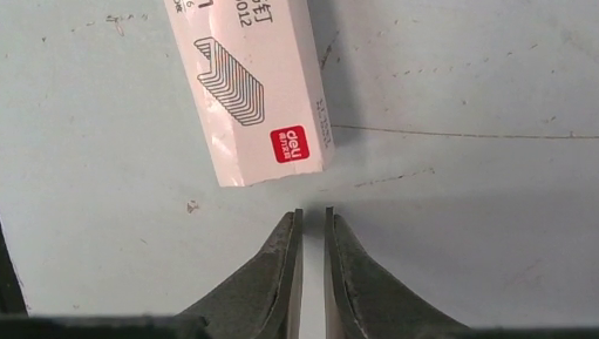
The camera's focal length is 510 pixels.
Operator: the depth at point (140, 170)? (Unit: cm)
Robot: Around 15.8 centimetres.
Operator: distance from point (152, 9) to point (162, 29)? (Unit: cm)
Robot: Around 0.6 centimetres.
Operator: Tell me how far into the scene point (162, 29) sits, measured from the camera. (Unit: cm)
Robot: Around 13.9 centimetres.
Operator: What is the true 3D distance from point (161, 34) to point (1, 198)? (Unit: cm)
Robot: Around 8.4 centimetres.
